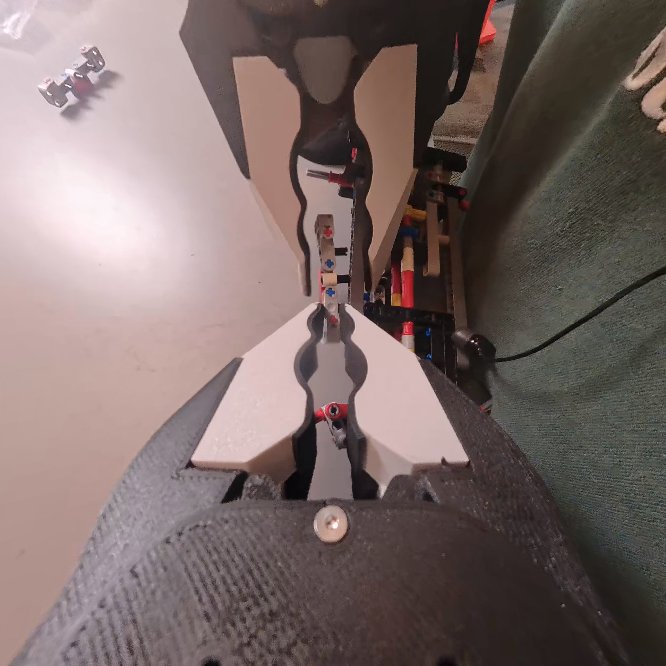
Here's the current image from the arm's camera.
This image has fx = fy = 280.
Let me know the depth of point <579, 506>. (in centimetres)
10.2 centimetres

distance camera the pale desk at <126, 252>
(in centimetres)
21.7 centimetres

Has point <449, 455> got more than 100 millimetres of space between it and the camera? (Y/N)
N

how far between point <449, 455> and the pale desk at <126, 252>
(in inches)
10.2 inches

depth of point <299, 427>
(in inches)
2.8 inches

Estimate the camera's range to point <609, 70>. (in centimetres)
9.2 centimetres

